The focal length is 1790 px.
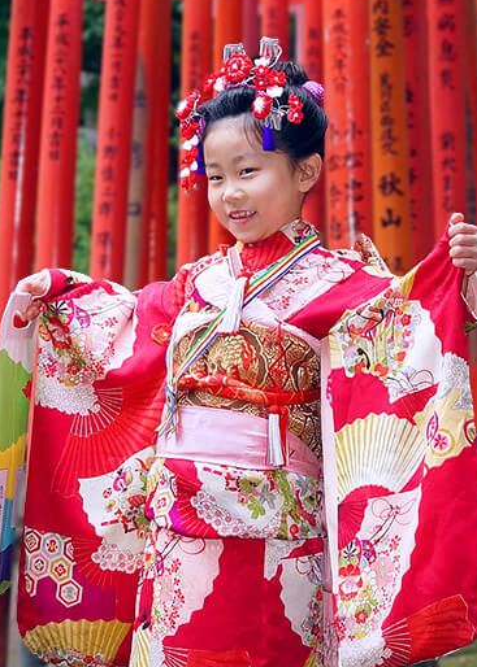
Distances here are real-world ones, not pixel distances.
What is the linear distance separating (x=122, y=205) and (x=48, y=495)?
442 cm

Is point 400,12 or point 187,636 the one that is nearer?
point 187,636

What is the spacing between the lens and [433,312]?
378 centimetres

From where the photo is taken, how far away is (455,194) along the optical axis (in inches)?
323

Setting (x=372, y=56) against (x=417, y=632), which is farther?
(x=372, y=56)

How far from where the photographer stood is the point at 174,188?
17271mm

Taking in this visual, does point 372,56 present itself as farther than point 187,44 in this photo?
No

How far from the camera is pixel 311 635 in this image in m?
3.84

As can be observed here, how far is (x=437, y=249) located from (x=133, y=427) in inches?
32.0

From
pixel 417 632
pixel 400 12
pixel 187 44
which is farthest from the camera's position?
pixel 187 44

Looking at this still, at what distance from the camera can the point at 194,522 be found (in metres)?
3.77

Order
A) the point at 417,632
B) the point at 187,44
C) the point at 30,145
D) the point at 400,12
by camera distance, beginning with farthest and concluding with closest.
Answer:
the point at 187,44, the point at 30,145, the point at 400,12, the point at 417,632

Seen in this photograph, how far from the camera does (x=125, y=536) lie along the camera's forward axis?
404cm

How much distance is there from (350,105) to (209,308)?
246 cm

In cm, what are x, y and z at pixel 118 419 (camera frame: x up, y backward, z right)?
(-20, -406, -27)

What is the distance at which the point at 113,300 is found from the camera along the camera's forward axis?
4069mm

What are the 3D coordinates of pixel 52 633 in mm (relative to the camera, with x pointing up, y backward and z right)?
(-676, -4044, -418)

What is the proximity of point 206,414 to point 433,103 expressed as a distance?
4.63 metres

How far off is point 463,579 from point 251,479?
19.0 inches

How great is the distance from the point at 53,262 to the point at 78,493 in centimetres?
463

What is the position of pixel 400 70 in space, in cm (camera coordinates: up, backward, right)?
(102, -691, 63)

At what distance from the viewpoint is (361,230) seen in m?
6.21

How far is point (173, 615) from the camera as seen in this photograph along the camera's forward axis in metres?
3.80
